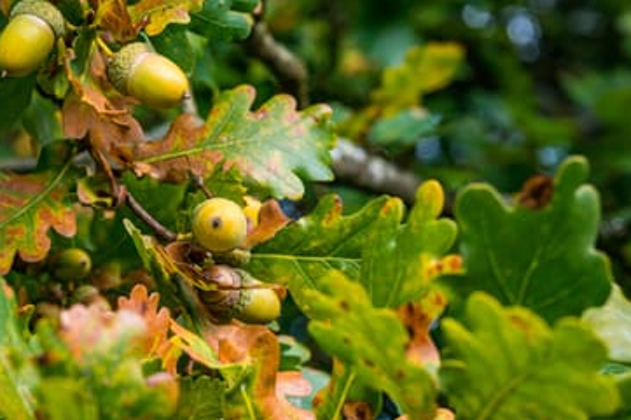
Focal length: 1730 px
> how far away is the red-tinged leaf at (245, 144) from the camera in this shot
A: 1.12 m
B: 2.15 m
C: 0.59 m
C
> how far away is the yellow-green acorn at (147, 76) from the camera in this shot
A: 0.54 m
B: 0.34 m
A
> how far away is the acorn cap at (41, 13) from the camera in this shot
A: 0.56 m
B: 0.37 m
A
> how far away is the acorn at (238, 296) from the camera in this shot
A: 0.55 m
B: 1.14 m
A
